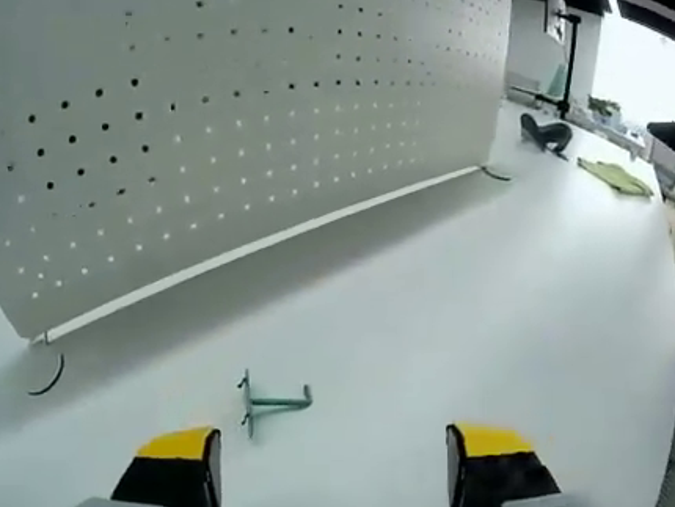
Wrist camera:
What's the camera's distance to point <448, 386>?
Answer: 204mm
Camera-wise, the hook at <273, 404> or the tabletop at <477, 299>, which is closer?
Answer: The hook
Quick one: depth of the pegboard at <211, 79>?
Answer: 213mm
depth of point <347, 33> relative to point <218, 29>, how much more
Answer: 69mm
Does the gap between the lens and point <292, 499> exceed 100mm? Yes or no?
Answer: Yes
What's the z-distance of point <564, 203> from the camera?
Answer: 481mm
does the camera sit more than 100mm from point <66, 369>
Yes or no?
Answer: Yes
